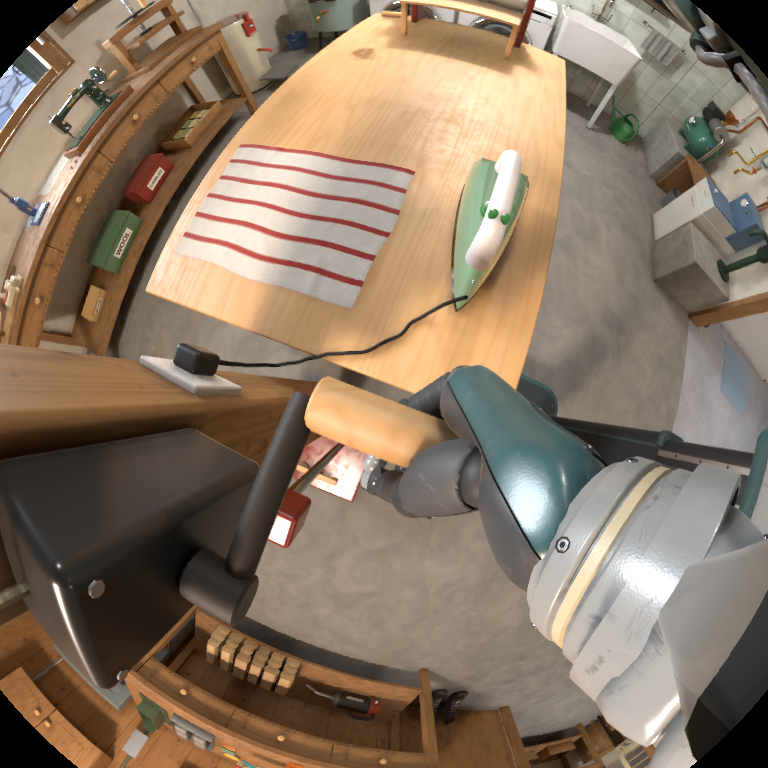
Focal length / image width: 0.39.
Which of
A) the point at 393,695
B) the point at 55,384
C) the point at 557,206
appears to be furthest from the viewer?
the point at 393,695

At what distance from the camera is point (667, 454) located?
0.346m

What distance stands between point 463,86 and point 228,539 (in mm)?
953

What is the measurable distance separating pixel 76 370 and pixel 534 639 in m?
2.340

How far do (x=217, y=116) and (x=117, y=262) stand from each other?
118.2 centimetres

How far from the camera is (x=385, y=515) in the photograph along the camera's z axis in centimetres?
129.4

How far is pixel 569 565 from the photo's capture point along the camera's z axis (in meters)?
0.047

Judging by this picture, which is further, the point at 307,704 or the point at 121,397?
the point at 307,704

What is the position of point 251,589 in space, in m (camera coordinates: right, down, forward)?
(-0.064, 0.100, 0.109)

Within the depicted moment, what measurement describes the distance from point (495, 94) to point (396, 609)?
7.005ft

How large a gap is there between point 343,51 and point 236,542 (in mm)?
1136

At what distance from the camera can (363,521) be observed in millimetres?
1297

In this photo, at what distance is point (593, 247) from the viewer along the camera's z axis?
1284 mm

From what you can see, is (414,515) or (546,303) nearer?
(414,515)

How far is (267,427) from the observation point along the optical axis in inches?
13.95

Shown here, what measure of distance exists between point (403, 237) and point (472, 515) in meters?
1.266

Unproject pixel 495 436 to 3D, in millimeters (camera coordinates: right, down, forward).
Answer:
(36, 17, 89)

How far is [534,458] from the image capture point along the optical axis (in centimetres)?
7.3

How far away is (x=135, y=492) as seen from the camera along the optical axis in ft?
0.284

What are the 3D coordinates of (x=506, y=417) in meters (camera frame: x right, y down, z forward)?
(0.041, 0.011, 0.093)

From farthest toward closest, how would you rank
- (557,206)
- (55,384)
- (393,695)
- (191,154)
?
(191,154) > (393,695) > (557,206) > (55,384)

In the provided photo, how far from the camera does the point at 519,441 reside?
80mm

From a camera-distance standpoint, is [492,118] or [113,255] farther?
[113,255]
